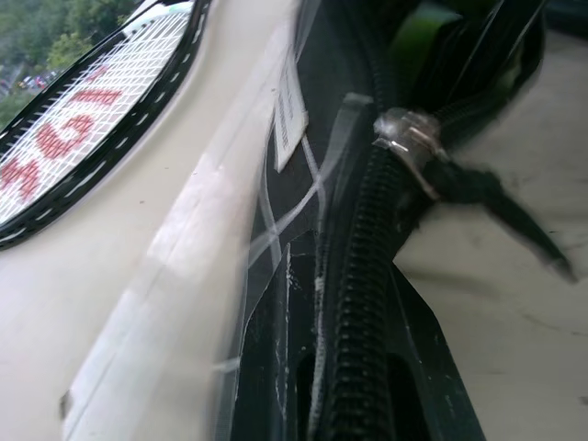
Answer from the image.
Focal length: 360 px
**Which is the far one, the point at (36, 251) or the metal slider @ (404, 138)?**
the point at (36, 251)

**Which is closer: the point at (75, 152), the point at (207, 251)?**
the point at (207, 251)

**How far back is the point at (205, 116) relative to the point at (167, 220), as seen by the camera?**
4.8cm

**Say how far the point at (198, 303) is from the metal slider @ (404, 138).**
13.5cm

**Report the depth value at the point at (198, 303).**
17.0cm

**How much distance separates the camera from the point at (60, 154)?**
31.1cm

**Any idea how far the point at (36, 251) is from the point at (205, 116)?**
15.6cm

